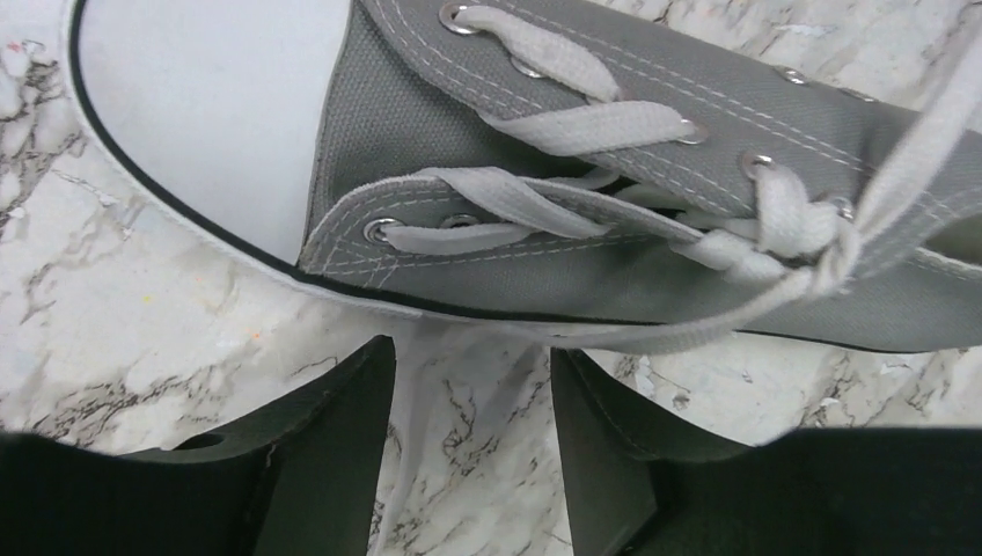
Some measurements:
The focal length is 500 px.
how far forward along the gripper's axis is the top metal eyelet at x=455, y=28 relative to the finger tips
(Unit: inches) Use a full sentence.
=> The remaining forward travel before the fingers are even with the top metal eyelet at x=455, y=28 is 0.7 in.
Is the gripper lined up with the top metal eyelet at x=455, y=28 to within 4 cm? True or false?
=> False
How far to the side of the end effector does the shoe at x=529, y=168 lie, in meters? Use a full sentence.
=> Lining my fingers up with the shoe at x=529, y=168 takes a sideways move of 0.014 m right.
